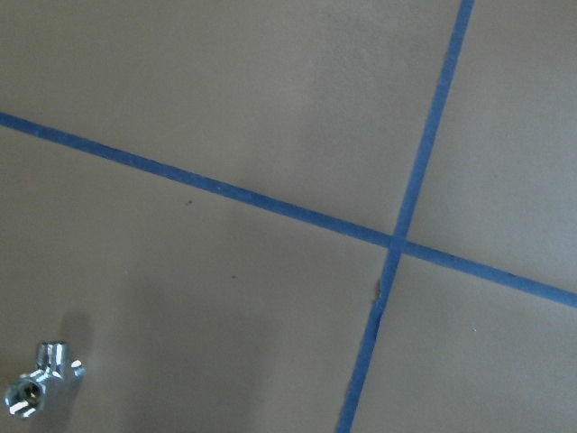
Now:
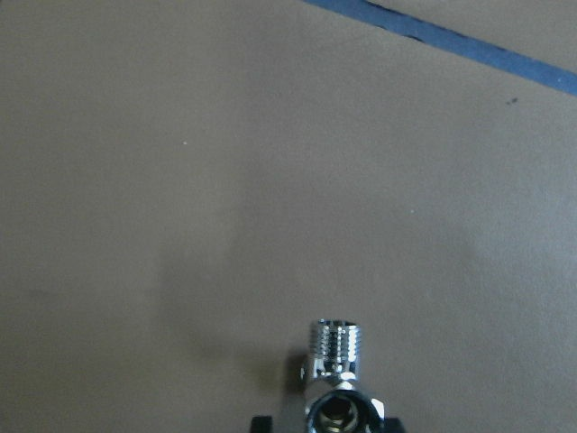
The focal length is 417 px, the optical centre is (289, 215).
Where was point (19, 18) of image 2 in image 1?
out of view
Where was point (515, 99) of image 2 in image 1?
[190, 201]
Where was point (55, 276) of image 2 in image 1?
out of view
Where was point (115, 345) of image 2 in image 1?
out of view
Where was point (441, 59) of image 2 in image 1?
[146, 178]
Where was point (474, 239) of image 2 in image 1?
[163, 287]
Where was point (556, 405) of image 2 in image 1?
[211, 388]
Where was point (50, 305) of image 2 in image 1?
out of view
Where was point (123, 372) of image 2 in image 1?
out of view
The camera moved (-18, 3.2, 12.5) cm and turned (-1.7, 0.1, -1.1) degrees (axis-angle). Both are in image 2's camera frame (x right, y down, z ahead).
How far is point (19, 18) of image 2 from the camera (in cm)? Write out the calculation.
Same point in image 1: out of view, so can't triangulate
Depth ≈ 19.2 cm
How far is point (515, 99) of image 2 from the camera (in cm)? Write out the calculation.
Same point in image 1: (190, 201)
Lens distortion: small
Without the rotation = (190, 201) rotated by (1.7, -0.1, 1.1) degrees = (189, 187)
Parallax in x = 189 - 515 = -326 px
Pixels from centre = 189 - 289 = -100 px
Depth = (focal length · move right - pixels from centre · move ahead) / parallax = (417 · (-18) - (-100) · 12.5) / (-326) = (-7506 - (-1250)) / (-326) = -6256 / (-326) = 19.2 cm
